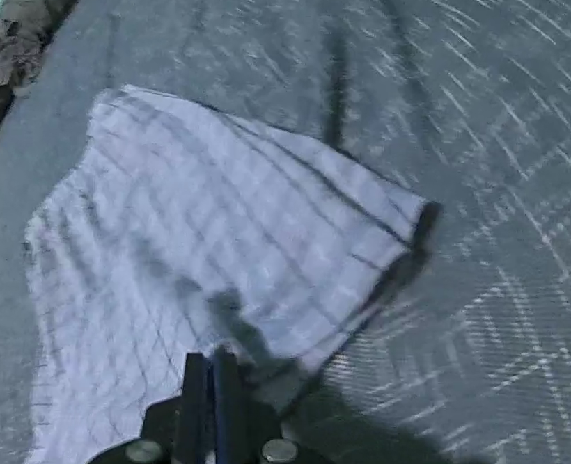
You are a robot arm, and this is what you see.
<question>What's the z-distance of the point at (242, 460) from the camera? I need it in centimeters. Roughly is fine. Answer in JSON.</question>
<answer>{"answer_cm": 8}</answer>
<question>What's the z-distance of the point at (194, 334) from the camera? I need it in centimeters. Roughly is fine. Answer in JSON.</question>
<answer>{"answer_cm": 17}</answer>
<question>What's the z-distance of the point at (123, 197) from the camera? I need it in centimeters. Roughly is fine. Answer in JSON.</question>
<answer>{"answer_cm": 25}</answer>
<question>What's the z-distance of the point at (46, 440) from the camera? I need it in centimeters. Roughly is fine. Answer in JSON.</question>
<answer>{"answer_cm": 21}</answer>
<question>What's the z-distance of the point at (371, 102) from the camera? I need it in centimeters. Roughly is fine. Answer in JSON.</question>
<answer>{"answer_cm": 15}</answer>
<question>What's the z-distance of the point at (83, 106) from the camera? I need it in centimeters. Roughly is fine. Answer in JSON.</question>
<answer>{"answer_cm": 39}</answer>
